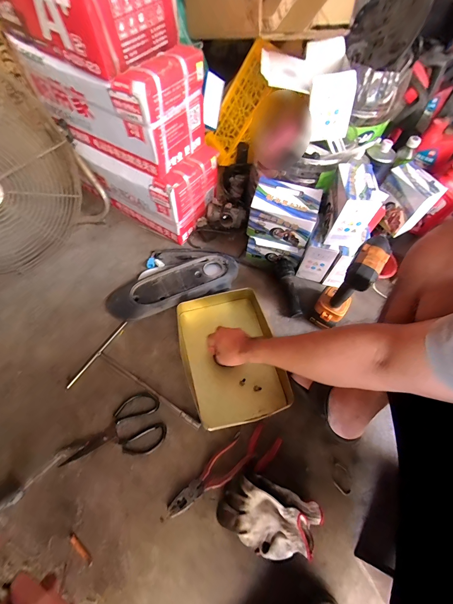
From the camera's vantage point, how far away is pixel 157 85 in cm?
53.1

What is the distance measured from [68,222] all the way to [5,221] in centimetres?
14.3

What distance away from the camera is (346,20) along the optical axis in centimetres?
75.4

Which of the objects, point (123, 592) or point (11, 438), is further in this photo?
point (11, 438)

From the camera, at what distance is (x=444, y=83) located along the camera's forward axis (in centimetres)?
110.1

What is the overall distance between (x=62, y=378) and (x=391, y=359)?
672 mm

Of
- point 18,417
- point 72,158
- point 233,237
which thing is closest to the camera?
point 18,417

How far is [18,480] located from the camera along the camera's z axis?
0.527 m

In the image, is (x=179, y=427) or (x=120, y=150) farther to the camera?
(x=120, y=150)

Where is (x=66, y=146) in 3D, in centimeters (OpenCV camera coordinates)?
(-38.8, -37.8, 64.8)

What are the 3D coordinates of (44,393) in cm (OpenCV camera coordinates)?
(-41.6, 21.0, 61.2)

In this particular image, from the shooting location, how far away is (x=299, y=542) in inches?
18.57

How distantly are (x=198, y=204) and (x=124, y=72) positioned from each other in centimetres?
34.4

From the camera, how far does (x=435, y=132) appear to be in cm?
86.3

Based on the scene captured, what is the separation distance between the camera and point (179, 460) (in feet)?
1.837

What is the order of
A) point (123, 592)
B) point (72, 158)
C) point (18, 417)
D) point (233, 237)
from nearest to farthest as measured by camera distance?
1. point (123, 592)
2. point (18, 417)
3. point (72, 158)
4. point (233, 237)

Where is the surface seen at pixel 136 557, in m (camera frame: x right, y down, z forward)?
(-0.164, 0.466, 0.486)

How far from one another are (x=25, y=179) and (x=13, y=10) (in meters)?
0.318

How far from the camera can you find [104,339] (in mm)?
669

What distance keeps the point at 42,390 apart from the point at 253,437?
49.5 cm

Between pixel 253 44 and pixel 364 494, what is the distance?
1.056 m

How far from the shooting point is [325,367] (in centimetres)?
38.7

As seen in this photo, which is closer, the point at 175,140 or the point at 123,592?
the point at 123,592
